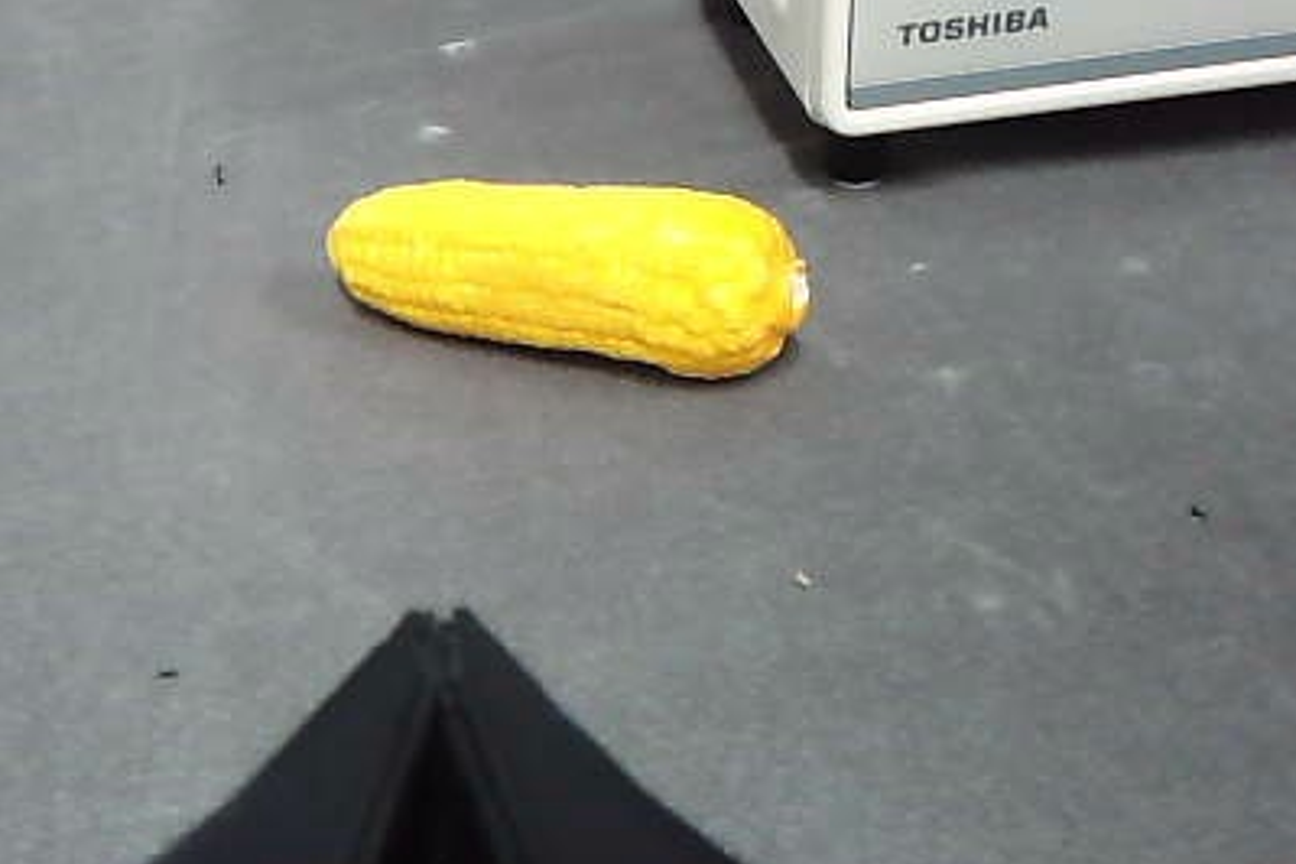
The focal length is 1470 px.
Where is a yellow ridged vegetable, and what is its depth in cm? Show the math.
Location: (683, 280)
Endpoints: (557, 350), (580, 186)
Size in pixels = sqrt((580 - 557)^2 + (350 - 186)^2) = 166 px
Physical size ≈ 4.3 cm
Depth = focal length * physical size / size in pixels = 1470 * 4.3 / 166 = 38.1 cm
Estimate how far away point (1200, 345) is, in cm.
36.1
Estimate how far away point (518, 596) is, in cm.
31.6
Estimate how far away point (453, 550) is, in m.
0.33
